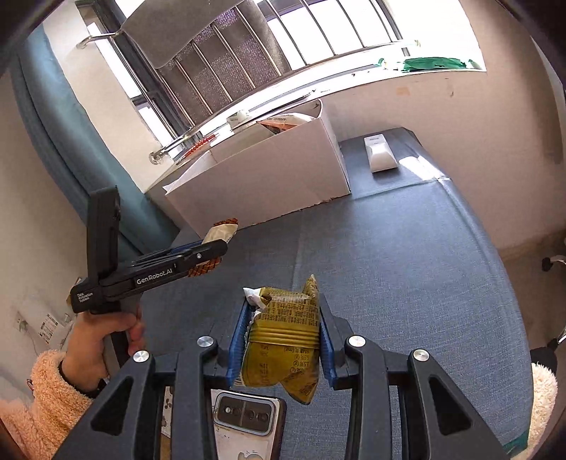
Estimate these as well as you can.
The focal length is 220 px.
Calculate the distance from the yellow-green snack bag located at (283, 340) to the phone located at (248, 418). 11.7cm
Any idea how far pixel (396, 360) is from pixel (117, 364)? 24.8cm
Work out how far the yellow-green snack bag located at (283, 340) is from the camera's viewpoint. 8.2cm
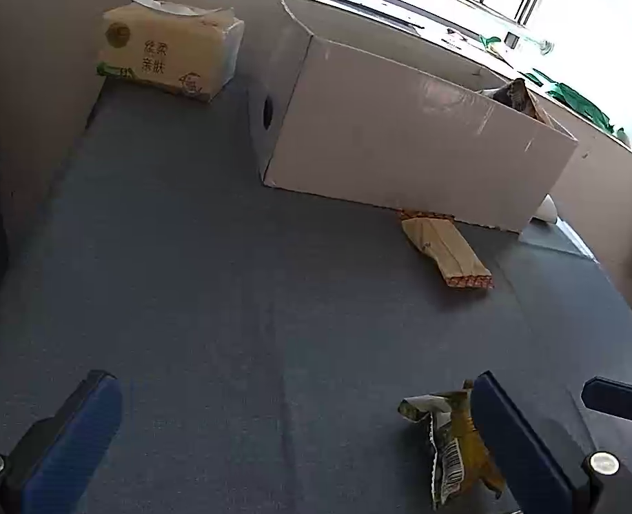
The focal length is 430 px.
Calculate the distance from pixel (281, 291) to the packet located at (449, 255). 13.6cm
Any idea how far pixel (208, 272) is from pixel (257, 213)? 7.1cm
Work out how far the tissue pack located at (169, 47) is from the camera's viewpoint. 35.9cm
